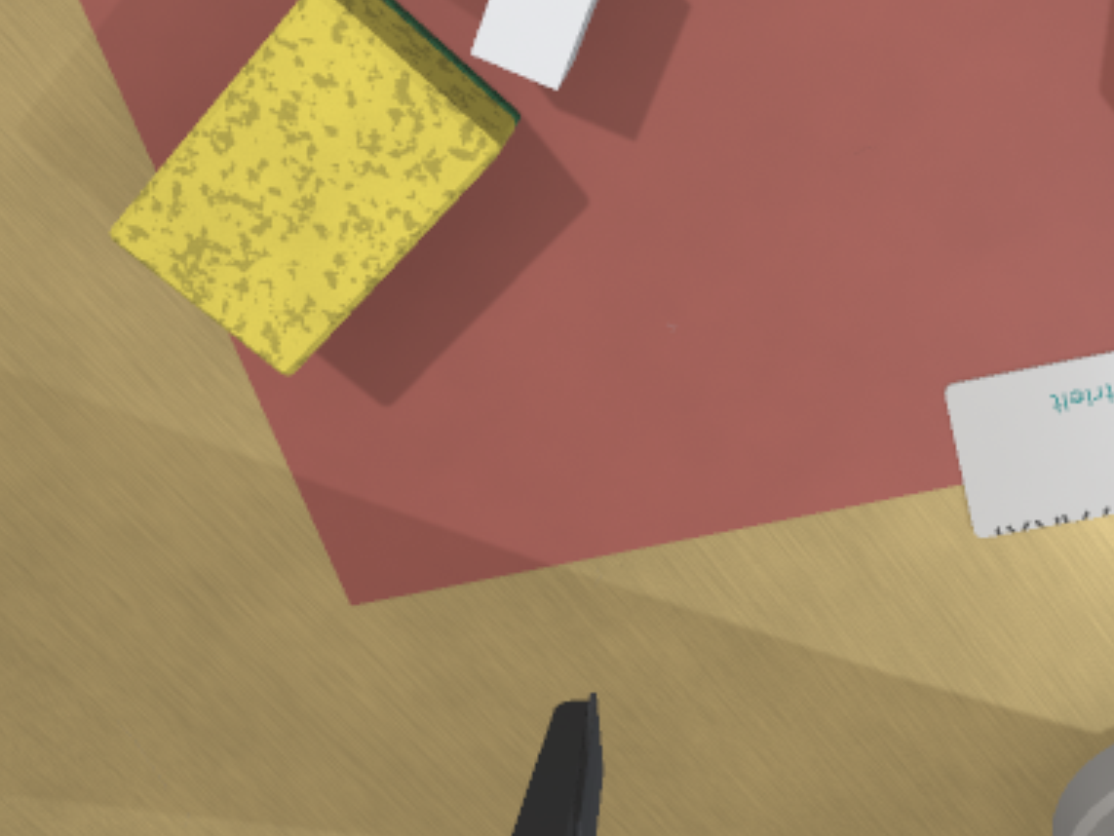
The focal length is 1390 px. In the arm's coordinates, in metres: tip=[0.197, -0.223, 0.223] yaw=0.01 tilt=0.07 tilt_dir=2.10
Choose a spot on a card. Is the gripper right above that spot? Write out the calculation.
Card: pixel (1106, 434)
Going straight down, the gripper lands at: (821, 69)
Offset right in the picture ≈ 0.083 m
Offset up in the picture ≈ -0.110 m
Picture right, in the arm's axes = (cos(yaw), sin(yaw)) = (cos(0.01), sin(0.01)) = (1.000, 0.010)
Picture up, in the arm's axes = (-sin(yaw), cos(yaw)) = (-0.010, 1.000)
Move = offset right × picture right + offset up × picture up = 0.083 × (1.000, 0.010) + (-0.110) × (-0.010, 1.000) = (0.084, -0.109) m
Target = tip + move = (0.197, -0.223) + (0.084, -0.109) = (0.281, -0.332) m
Distance to move = √(0.084² + (-0.109)²) = 0.138 m
Lined up (within 0.02 m)? 0.138 ≥ 0.02, so no
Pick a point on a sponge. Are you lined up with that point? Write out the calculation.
Sponge: pixel (317, 171)
Going straight down, the gripper lands at: (821, 69)
Offset right in the picture ≈ -0.128 m
Offset up in the picture ≈ -0.015 m
Picture right, in the arm's axes = (cos(yaw), sin(yaw)) = (cos(0.01), sin(0.01)) = (1.000, 0.010)
Picture up, in the arm's axes = (-sin(yaw), cos(yaw)) = (-0.010, 1.000)
Move = offset right × picture right + offset up × picture up = -0.128 × (1.000, 0.010) + (-0.015) × (-0.010, 1.000) = (-0.128, -0.016) m
Target = tip + move = (0.197, -0.223) + (-0.128, -0.016) = (0.069, -0.239) m
Distance to move = √((-0.128)² + (-0.016)²) = 0.129 m
Lined up (within 0.02 m)? 0.129 ≥ 0.02, so no
